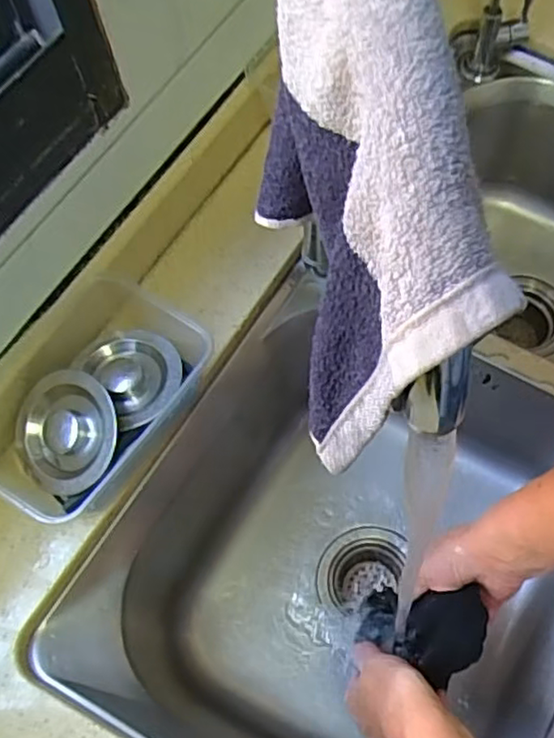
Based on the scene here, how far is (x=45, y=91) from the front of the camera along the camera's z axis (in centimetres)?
42.3

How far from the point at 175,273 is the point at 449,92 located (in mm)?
388

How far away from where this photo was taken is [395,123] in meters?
0.196

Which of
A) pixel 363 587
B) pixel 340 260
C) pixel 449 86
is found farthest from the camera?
pixel 363 587

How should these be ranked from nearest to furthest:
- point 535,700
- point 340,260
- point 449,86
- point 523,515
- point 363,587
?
point 449,86 < point 340,260 < point 523,515 < point 535,700 < point 363,587

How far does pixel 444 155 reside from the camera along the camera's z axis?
192 millimetres

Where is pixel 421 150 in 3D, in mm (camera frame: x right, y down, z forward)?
(43, -62, 192)

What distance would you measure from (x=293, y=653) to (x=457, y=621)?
21.4 cm

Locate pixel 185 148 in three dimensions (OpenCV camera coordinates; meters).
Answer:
(-0.068, -0.170, 0.551)

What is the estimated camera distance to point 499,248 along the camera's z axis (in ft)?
2.552

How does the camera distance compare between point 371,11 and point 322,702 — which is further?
point 322,702

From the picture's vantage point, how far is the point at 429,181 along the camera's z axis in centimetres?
19.2

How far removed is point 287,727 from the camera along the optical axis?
0.545 m

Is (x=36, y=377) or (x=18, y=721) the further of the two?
(x=36, y=377)

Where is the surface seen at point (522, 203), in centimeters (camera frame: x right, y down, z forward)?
(29.7, -19.4, 77.6)

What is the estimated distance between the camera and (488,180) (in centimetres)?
77.9

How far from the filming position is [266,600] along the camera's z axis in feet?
2.049

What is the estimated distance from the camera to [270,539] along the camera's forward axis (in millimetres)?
651

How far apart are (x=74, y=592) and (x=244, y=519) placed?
0.221 meters

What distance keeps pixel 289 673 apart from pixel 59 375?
35.0 centimetres

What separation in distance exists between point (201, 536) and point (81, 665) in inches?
8.42

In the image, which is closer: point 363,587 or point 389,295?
point 389,295

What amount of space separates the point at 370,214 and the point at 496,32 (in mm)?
560
